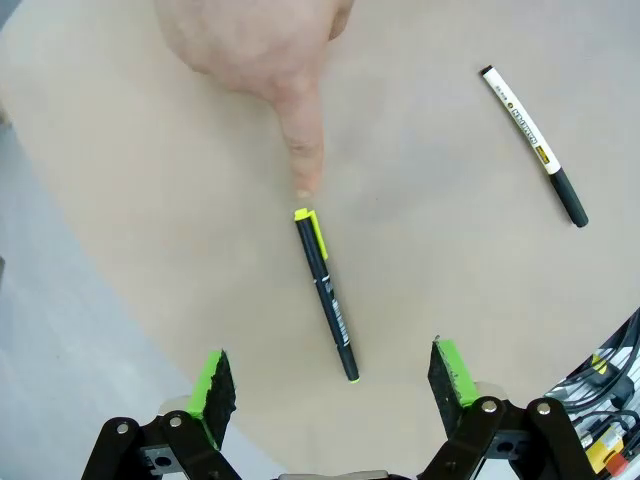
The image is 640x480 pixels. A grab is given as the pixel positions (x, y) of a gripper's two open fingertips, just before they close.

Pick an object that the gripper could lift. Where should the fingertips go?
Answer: [[523, 161], [551, 136]]

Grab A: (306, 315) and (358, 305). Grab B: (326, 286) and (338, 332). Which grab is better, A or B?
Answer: A

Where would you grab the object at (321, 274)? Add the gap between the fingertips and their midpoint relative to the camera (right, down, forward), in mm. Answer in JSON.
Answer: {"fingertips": [[308, 309], [352, 297]], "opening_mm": 32, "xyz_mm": [9, 42, 250]}

